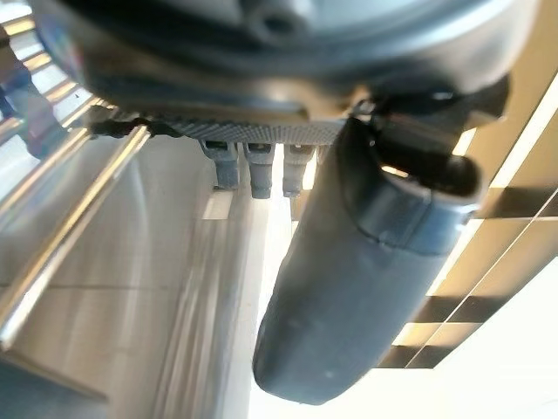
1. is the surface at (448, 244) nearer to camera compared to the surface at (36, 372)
Yes
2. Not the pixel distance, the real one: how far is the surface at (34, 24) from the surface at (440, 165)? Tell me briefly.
That's roughly 8.1 centimeters.
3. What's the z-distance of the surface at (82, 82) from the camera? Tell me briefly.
Maybe 5.5 centimeters.
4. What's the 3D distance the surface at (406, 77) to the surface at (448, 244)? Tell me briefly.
I'd say 3.4 centimeters.
